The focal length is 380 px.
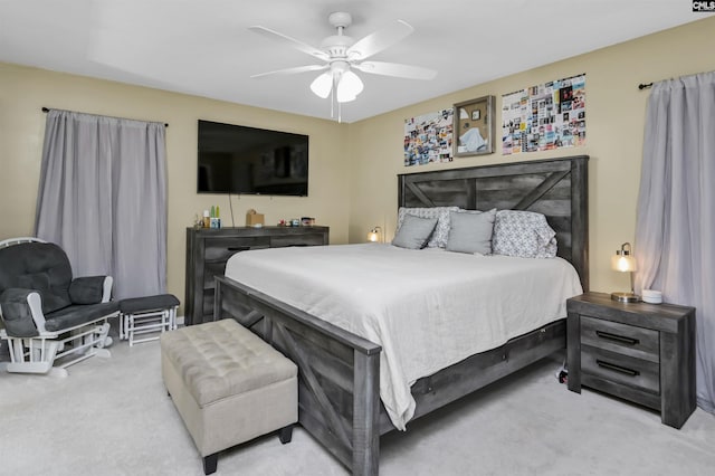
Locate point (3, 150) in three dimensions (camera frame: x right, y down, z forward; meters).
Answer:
(-3.16, -0.78, 3.43)

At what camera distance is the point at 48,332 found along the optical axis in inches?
110

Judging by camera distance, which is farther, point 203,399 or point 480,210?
point 480,210

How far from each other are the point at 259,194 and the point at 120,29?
7.80 ft

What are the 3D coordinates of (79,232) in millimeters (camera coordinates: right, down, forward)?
(-2664, -48, 3686)

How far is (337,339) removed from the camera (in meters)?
1.81

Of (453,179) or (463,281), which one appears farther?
(453,179)

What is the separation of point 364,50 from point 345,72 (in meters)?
0.24

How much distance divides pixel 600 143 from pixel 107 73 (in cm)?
441

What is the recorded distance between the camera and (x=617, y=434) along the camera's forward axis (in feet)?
7.14

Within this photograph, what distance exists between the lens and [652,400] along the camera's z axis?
93.0 inches

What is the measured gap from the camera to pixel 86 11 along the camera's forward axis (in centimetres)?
252

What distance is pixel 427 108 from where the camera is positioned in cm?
451

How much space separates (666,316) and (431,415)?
153 cm

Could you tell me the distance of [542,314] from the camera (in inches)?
105

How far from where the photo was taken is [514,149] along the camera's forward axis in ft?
12.1

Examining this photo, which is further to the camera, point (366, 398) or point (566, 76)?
point (566, 76)

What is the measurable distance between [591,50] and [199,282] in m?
4.19

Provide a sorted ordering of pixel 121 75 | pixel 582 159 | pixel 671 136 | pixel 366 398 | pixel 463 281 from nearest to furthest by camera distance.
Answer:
pixel 366 398 < pixel 463 281 < pixel 671 136 < pixel 582 159 < pixel 121 75

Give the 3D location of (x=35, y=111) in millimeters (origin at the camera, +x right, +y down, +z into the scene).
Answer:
(-2972, -1169, 3541)

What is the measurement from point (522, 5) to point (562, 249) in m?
1.90

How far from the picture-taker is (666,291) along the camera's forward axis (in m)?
2.65

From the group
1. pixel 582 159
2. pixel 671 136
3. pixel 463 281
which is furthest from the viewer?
pixel 582 159
